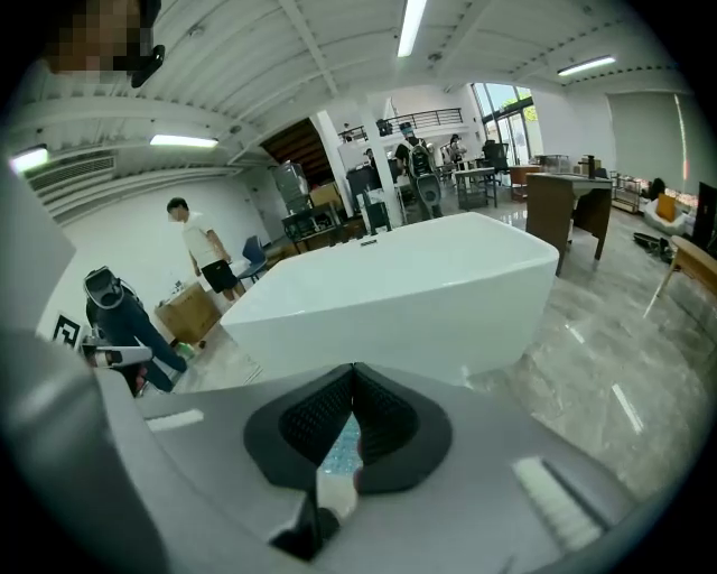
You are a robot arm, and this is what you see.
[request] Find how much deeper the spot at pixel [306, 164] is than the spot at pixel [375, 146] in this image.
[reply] By about 1.30 metres.
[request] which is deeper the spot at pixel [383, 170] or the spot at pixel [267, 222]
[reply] The spot at pixel [267, 222] is farther.
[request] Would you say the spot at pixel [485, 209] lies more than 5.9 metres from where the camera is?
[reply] No
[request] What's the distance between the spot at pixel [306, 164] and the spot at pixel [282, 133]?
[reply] They're about 1.05 metres apart.
